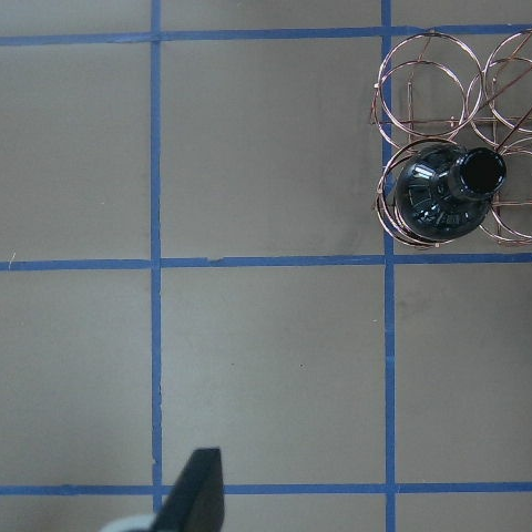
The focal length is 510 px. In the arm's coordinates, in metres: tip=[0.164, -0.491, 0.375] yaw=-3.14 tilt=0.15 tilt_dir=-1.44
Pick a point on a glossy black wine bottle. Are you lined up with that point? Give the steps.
Glossy black wine bottle: pixel (437, 191)
Where the gripper would land: (357, 340)
Offset right in the image ≈ 0.052 m
Offset up in the image ≈ 0.119 m
Image right, in the arm's axes = (cos(yaw), sin(yaw)) = (cos(-3.14), sin(-3.14)) = (-1.000, -0.002)
Image up, in the arm's axes = (-sin(yaw), cos(yaw)) = (0.002, -1.000)
Move = offset right × image right + offset up × image up = 0.052 × (-1.000, -0.002) + 0.119 × (0.002, -1.000) = (-0.052, -0.119) m
New position = tip + move = (0.164, -0.491) + (-0.052, -0.119) = (0.112, -0.610) m
Distance to move = √((-0.052)² + (-0.119)²) = 0.130 m
Lined up (within 0.02 m)? 0.130 ≥ 0.02, so no
